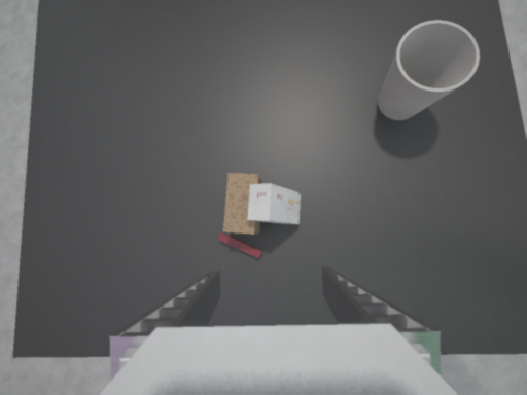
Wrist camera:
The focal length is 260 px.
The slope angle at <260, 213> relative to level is 29 deg.
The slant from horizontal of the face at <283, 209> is 61 deg.
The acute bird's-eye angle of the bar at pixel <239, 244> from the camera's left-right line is 24 deg.
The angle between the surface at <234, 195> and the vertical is 90 deg.
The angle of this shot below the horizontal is 80 deg.
